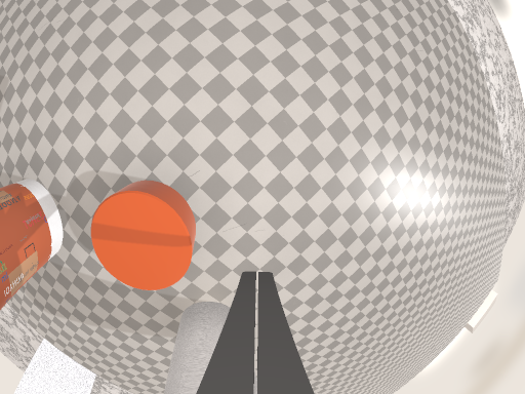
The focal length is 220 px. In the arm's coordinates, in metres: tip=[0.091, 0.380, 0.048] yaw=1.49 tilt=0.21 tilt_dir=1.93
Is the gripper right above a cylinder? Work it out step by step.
Cylinder: at (145, 235)
Going straight down, the gripper lands at: (243, 229)
Error right in the picture ≈ -0.054 m
Error up in the picture ≈ 0.010 m, ignoring height (the point only appears below the landing spot because of the viewpoint)
Picture right, in the arm's axes = (cos(yaw), sin(yaw)) = (cos(1.49), sin(1.49)) = (0.081, 0.997)
Picture up, in the arm's axes = (-sin(yaw), cos(yaw)) = (-0.997, 0.081)
Move = error right × picture right + error up × picture up = -0.054 × (0.081, 0.997) + 0.010 × (-0.997, 0.081) = (-0.014, -0.053) m
New position = tip + move = (0.091, 0.380) + (-0.014, -0.053) = (0.077, 0.327) m
Distance to move = √((-0.014)² + (-0.053)²) = 0.055 m
Lined up (within 0.02 m)? 0.055 ≥ 0.02, so no
